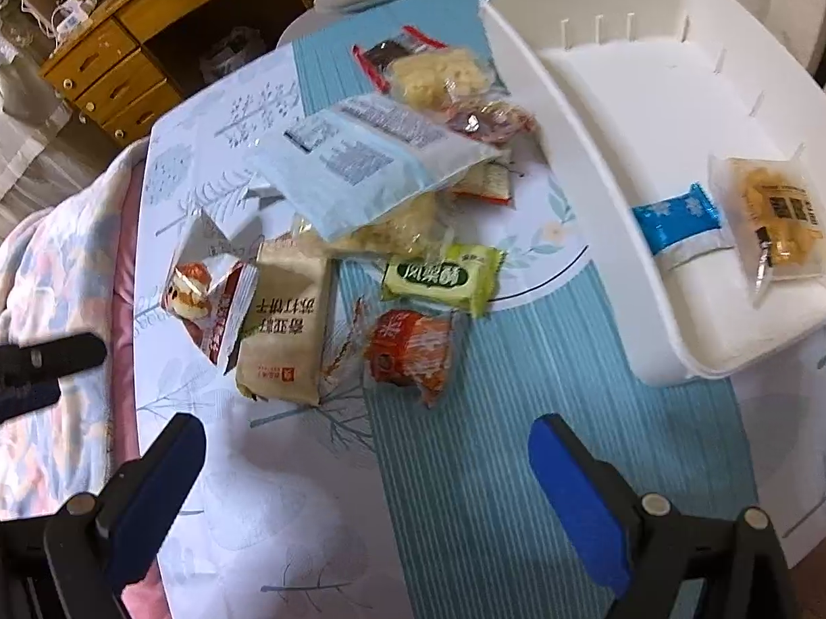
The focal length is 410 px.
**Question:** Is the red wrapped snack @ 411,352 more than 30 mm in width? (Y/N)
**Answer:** Y

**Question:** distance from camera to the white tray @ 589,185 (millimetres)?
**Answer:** 193 mm

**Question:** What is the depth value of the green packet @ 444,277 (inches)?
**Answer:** 9.8 in

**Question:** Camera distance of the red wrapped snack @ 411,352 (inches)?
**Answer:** 8.8 in

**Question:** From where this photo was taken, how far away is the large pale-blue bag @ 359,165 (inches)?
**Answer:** 9.5 in

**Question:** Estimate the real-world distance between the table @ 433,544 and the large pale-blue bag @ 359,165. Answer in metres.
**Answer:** 0.231 m

